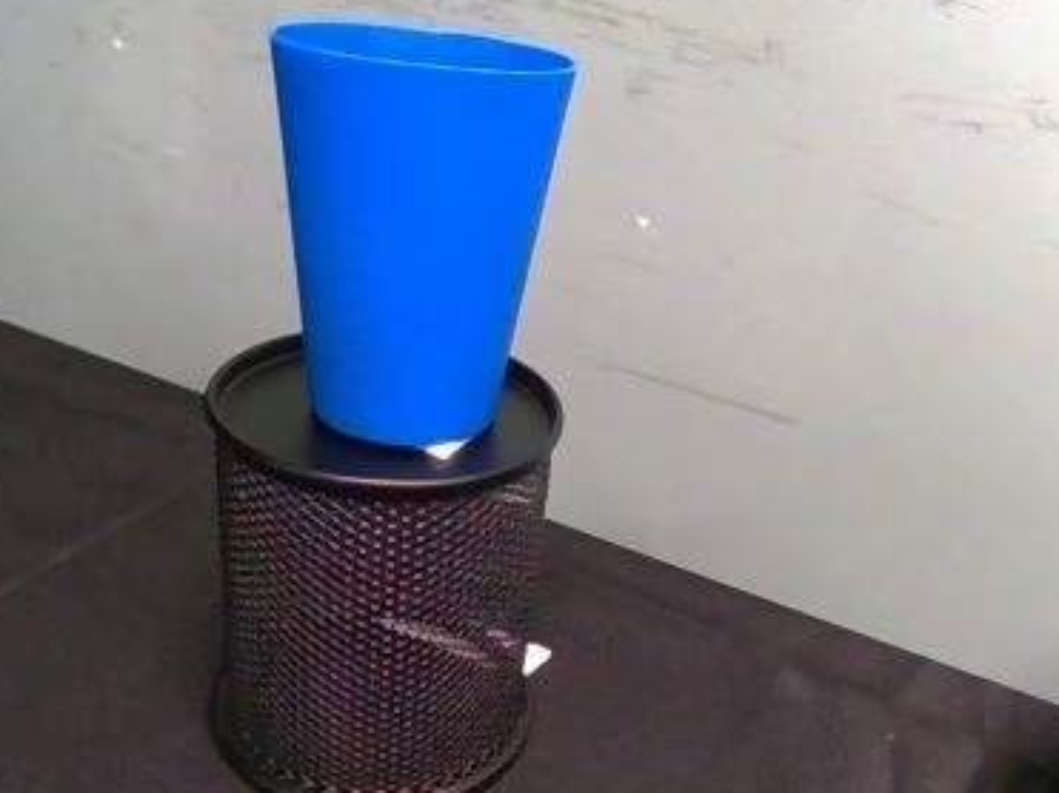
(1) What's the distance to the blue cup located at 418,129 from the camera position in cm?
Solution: Roughly 20.7 centimeters.
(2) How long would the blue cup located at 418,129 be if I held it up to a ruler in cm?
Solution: 9.6 centimeters or so.
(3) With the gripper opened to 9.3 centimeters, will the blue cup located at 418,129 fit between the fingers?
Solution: Yes.
